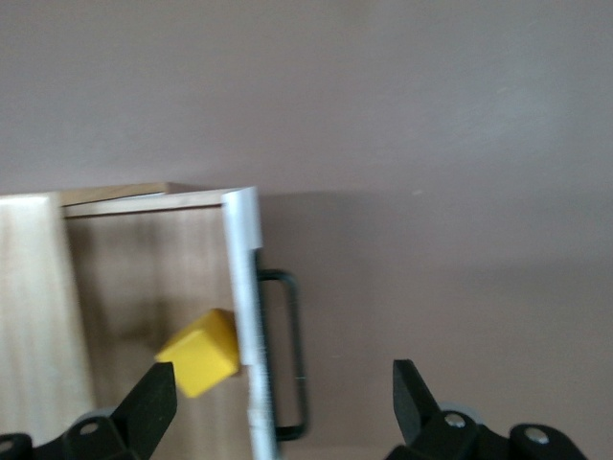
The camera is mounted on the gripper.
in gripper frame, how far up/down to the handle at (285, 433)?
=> 15.9 cm down
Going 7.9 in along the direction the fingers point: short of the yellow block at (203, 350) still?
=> No
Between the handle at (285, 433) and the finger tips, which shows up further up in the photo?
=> The finger tips
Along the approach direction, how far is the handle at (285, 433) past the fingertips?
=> 17.9 cm
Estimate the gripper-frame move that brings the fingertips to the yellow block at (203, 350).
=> 7.6 cm left; 5.6 cm down; 14.1 cm forward
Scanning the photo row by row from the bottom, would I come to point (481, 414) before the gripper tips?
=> Yes
